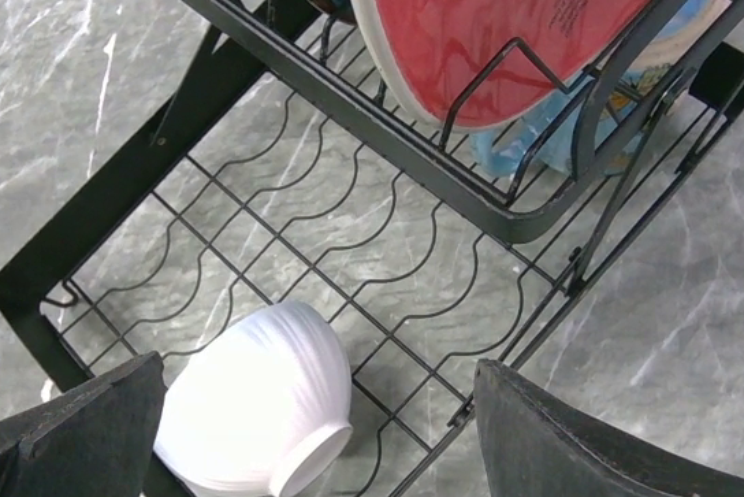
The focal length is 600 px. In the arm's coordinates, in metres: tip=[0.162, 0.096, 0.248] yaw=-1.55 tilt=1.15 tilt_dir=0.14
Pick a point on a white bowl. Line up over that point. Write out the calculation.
White bowl: at (256, 429)
Where the gripper would land: (428, 424)
Error right in the picture ≈ -0.071 m
Error up in the picture ≈ -0.008 m
Picture right, in the arm's axes = (cos(yaw), sin(yaw)) = (cos(-1.55), sin(-1.55)) = (0.021, -1.000)
Picture up, in the arm's axes = (-sin(yaw), cos(yaw)) = (1.000, 0.021)
Move = error right × picture right + error up × picture up = -0.071 × (0.021, -1.000) + (-0.008) × (1.000, 0.021) = (-0.009, 0.071) m
New position = tip + move = (0.162, 0.096) + (-0.009, 0.071) = (0.153, 0.167) m
Length of the move = √((-0.009)² + 0.071²) = 0.072 m
Already lined up (within 0.02 m)? 0.072 ≥ 0.02, so no
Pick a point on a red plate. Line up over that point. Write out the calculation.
Red plate: at (441, 17)
Where the gripper would land: (428, 424)
Error right in the picture ≈ 0.038 m
Error up in the picture ≈ 0.064 m
Picture right, in the arm's axes = (cos(yaw), sin(yaw)) = (cos(-1.55), sin(-1.55)) = (0.021, -1.000)
Picture up, in the arm's axes = (-sin(yaw), cos(yaw)) = (1.000, 0.021)
Move = error right × picture right + error up × picture up = 0.038 × (0.021, -1.000) + 0.064 × (1.000, 0.021) = (0.065, -0.037) m
New position = tip + move = (0.162, 0.096) + (0.065, -0.037) = (0.227, 0.059) m
Length of the move = √(0.065² + (-0.037)²) = 0.075 m
Already lined up (within 0.02 m)? 0.075 ≥ 0.02, so no
